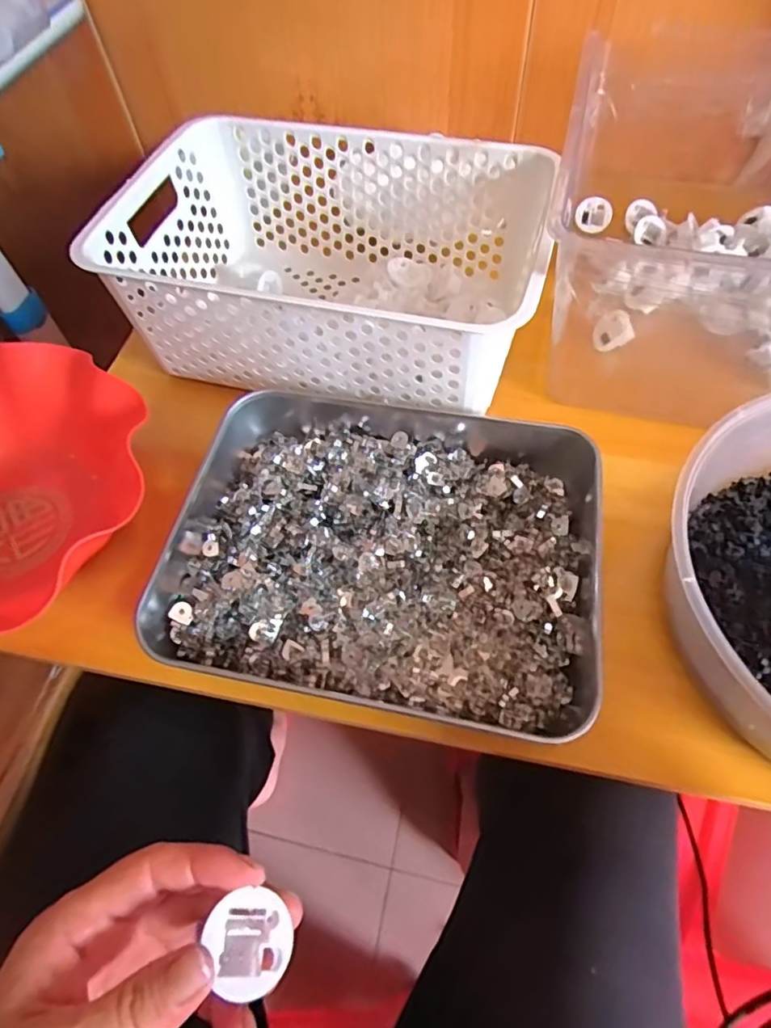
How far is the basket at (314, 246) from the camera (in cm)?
43.8
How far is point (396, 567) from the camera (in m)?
0.339
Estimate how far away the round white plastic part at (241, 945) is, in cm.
20.7
